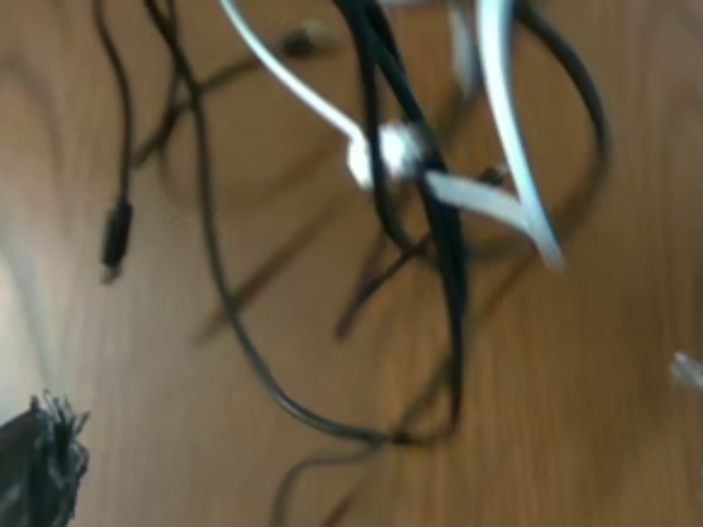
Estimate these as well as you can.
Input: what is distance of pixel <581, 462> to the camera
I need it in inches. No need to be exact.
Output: 19in
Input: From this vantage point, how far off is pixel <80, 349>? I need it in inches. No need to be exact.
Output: 18in
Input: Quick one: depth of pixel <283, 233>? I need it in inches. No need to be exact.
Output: 19in
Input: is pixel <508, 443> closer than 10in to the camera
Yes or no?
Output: No
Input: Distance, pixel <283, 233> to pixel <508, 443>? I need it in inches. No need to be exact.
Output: 7in
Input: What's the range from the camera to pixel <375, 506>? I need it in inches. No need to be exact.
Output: 18in
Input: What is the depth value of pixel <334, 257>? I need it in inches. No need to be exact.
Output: 19in
